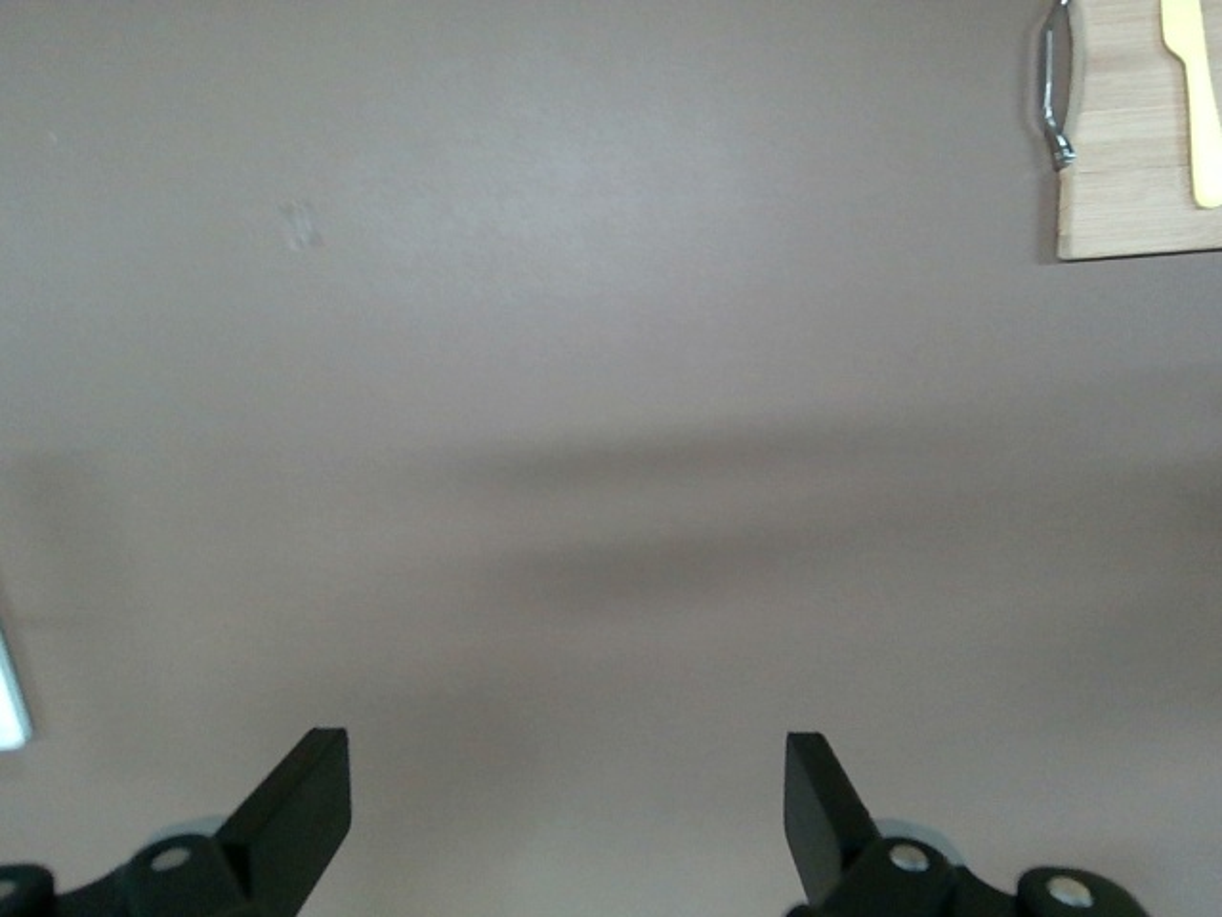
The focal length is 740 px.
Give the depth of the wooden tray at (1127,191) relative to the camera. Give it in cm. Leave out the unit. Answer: 48.3
